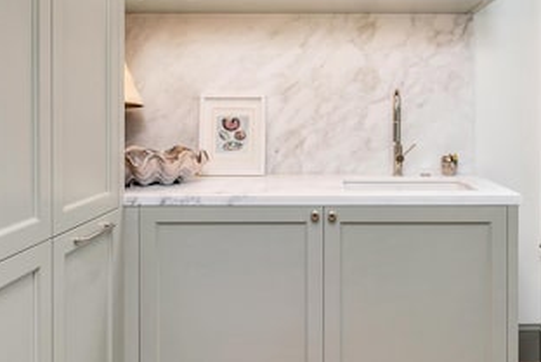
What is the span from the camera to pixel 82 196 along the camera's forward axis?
5.57 feet

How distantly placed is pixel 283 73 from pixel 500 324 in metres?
1.33

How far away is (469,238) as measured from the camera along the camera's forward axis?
1.94 m

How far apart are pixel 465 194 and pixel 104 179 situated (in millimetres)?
1187

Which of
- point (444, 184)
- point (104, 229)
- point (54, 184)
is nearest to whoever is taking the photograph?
point (54, 184)

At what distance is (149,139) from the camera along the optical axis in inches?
102

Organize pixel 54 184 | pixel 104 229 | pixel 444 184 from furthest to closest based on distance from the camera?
pixel 444 184 > pixel 104 229 > pixel 54 184

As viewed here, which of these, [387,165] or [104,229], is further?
[387,165]

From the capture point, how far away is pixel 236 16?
2.51 m

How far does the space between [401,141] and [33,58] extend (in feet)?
5.33

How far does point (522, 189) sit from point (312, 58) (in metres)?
1.11

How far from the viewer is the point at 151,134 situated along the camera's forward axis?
2.60 metres

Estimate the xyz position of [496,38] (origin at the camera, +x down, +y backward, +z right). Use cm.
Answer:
(-64, -243, 102)

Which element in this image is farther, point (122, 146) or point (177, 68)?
point (177, 68)

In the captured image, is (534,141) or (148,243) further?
(534,141)

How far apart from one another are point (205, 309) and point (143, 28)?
1272 mm

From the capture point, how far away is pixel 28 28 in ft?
4.39

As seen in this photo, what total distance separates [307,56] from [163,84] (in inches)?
25.9

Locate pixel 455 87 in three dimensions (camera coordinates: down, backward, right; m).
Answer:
(-0.42, -2.48, 0.83)

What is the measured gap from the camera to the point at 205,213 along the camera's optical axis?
6.55 ft

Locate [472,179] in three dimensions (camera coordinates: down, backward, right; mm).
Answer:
(-10, -2335, 844)

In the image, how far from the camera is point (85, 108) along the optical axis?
167cm

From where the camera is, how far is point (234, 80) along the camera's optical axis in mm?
2543
